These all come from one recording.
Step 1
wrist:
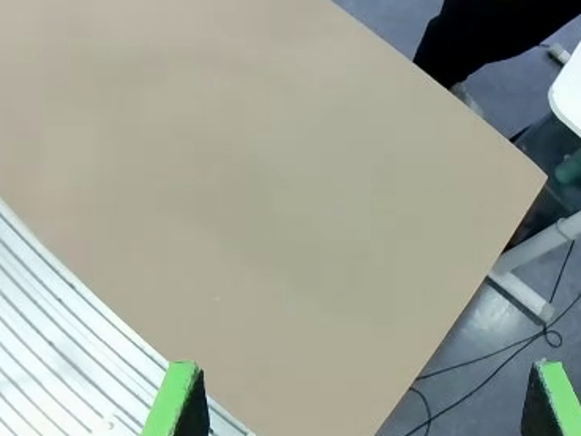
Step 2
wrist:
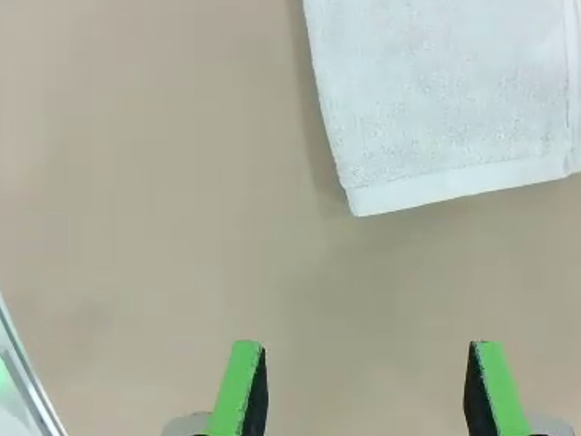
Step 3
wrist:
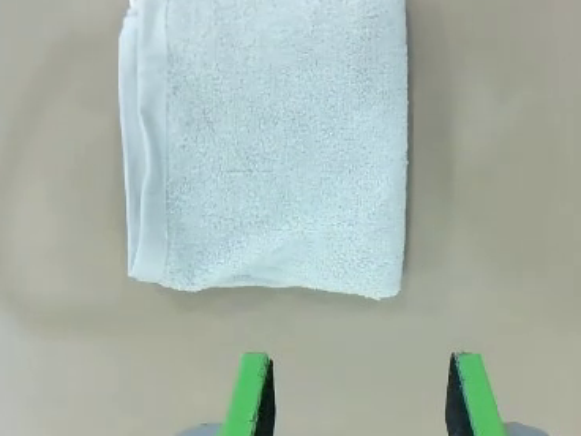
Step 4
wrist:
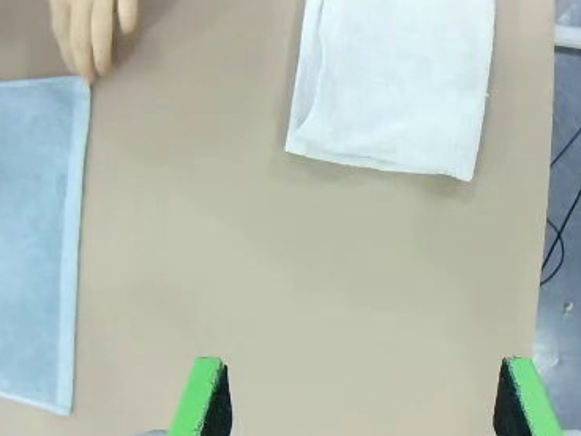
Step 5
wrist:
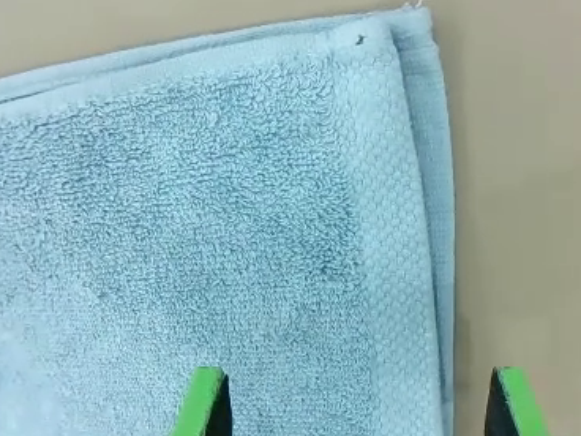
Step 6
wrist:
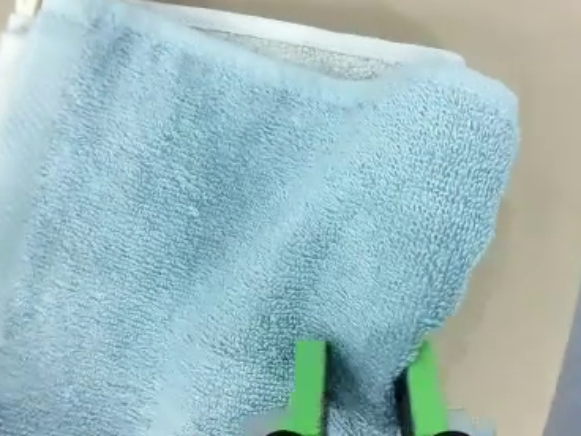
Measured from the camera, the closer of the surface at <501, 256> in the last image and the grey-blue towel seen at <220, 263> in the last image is the grey-blue towel seen at <220, 263> in the last image.
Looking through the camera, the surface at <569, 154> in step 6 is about 0.2 meters away.
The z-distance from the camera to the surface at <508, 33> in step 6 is 0.2 meters.
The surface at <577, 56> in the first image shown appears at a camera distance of 1.0 meters.
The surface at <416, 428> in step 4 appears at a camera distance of 0.5 meters.
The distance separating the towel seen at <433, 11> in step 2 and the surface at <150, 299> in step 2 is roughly 0.3 meters.
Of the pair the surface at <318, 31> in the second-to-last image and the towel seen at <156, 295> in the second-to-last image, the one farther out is the towel seen at <156, 295> in the second-to-last image.
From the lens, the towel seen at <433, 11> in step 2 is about 0.3 meters away.
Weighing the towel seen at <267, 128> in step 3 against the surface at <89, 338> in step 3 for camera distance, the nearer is the towel seen at <267, 128> in step 3.
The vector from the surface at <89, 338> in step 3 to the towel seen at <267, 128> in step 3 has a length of 0.2 meters.
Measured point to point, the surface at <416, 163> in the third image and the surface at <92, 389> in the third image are 0.3 meters apart.
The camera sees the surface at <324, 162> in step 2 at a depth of 0.4 meters.
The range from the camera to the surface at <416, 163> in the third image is 0.3 meters.
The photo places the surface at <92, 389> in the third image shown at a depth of 0.4 meters.
